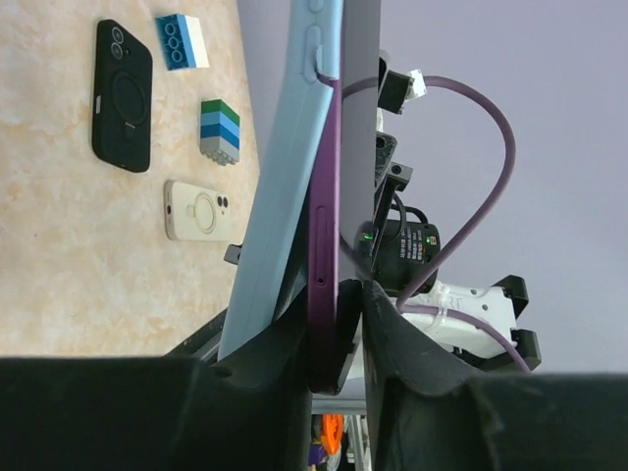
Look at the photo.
Operator: I'd like the distance from the camera to the point at x=171, y=112. I need it in cm.
Robot: 56.4
Operator: Compare the depth of the point at x=299, y=172 and the point at x=78, y=348. Which is farther?
Robot: point at x=78, y=348
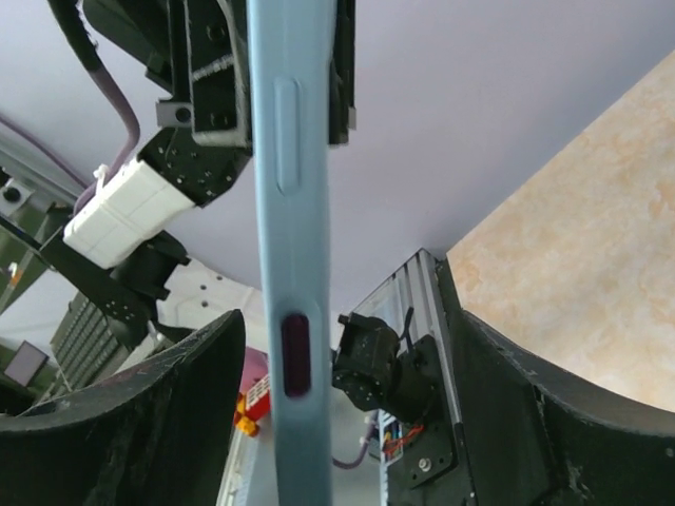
Operator: I'd like the distance from the camera to the point at x=272, y=296. I need it in cm.
Robot: 8.5
Operator: Compare the depth of the point at x=72, y=58 and the point at x=184, y=84. Which is farther?
Robot: point at x=72, y=58
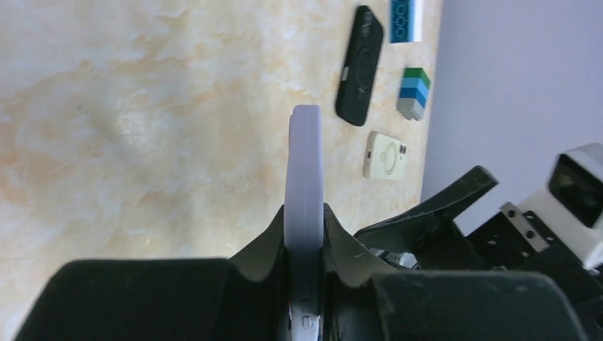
Operator: I'd like the distance from the camera to the point at x=7, y=183. I need it in cm.
Robot: 16.2
Operator: Compare the depth of the point at x=61, y=67 and the point at x=368, y=18. Which is farther?
Robot: point at x=368, y=18
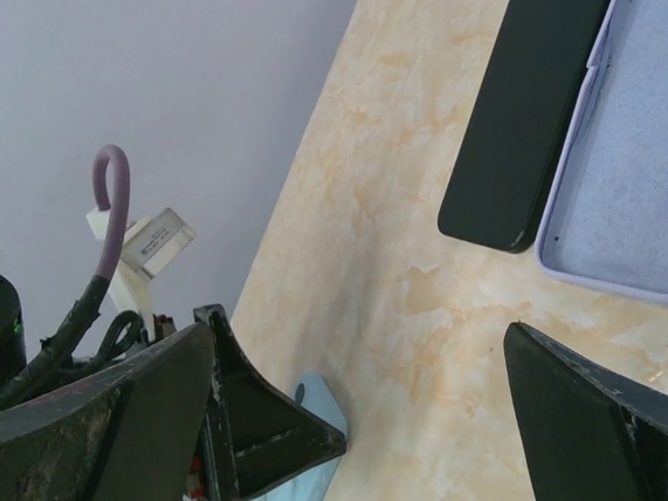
Operator: I'd like the distance from the camera to the point at x=584, y=314. I need it in cm.
Robot: 18.6
Operator: Compare the depth of the point at x=590, y=226 and the point at x=264, y=392. Which is farther?
Robot: point at x=264, y=392
